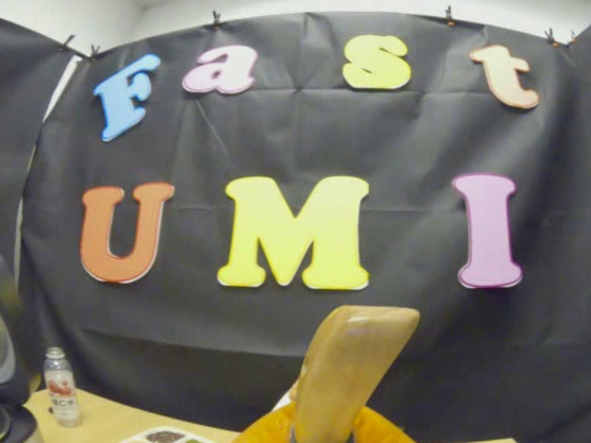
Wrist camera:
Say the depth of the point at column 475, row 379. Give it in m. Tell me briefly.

In camera coordinates, the point at column 475, row 379 has a depth of 0.626 m.

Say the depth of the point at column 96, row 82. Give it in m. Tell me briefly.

In camera coordinates, the point at column 96, row 82 has a depth of 0.973 m.

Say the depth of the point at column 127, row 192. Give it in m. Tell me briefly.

In camera coordinates, the point at column 127, row 192 has a depth of 0.851 m.

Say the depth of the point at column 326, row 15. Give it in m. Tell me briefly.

In camera coordinates, the point at column 326, row 15 has a depth of 0.922 m.

